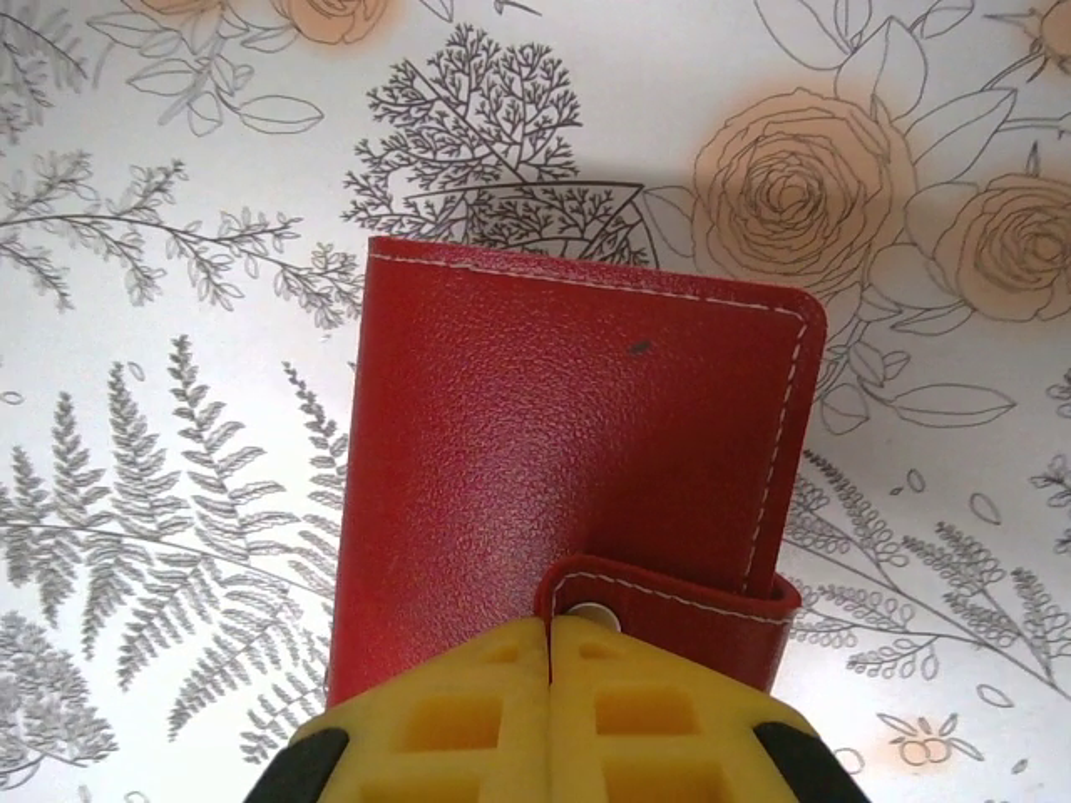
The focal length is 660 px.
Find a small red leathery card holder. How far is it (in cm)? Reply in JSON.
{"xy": [578, 430], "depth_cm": 9.5}
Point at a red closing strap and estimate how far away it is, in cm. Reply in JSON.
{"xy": [733, 634], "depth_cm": 8.8}
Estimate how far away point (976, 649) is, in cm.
12.5
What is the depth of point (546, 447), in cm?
9.6
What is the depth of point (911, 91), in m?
0.12
